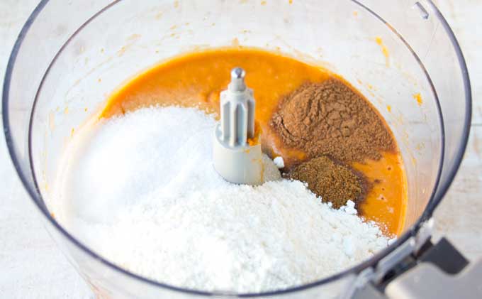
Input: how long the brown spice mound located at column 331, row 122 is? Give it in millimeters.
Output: about 61 millimeters
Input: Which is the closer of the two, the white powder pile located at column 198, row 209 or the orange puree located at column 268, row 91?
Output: the white powder pile
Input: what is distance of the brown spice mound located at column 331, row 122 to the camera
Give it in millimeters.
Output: about 418 millimeters
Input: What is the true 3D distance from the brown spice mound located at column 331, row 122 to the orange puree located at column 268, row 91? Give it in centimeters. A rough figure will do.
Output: about 4 centimeters
